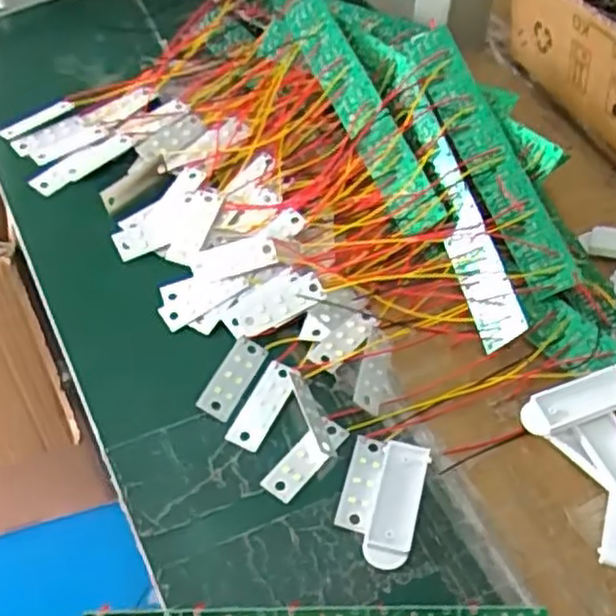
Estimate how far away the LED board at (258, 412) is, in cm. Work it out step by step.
Edge pixels: (287, 366), (238, 446)
Actual size ≈ 4.5 cm
Size in pixels = √((287 − 238)² + (446 − 366)²) = 94 px
Focal length ≈ 740 px
Depth = focal length × actual size / size in pixels = 740 × 4.5 / 94 = 35.4 cm
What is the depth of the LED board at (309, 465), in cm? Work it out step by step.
Edge pixels: (337, 424), (272, 495)
Actual size ≈ 4.4 cm
Size in pixels = √((337 − 272)² + (495 − 424)²) = 96 px
Depth = focal length × actual size / size in pixels = 740 × 4.4 / 96 = 33.9 cm
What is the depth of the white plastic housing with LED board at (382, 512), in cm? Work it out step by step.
Edge pixels: (399, 441), (372, 566)
Actual size ≈ 5.7 cm
Size in pixels = √((399 − 372)² + (566 − 441)²) = 128 px
Depth = focal length × actual size / size in pixels = 740 × 5.7 / 128 = 33.0 cm
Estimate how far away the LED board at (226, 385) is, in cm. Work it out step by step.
Edge pixels: (254, 342), (209, 415)
Actual size ≈ 4.2 cm
Size in pixels = √((254 − 209)² + (415 − 342)²) = 86 px
Depth = focal length × actual size / size in pixels = 740 × 4.2 / 86 = 36.1 cm
